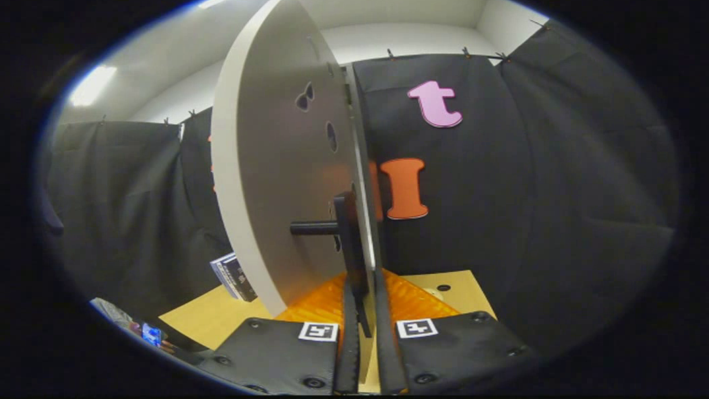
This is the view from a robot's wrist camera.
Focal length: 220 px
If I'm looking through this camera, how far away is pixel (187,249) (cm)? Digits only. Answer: 118.1
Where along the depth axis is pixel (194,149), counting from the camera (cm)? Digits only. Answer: 118.3
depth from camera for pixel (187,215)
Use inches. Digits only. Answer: 48.0
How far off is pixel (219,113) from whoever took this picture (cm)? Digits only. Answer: 7.5
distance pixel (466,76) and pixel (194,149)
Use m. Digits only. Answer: 1.684
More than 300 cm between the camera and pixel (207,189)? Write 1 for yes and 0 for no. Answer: 0
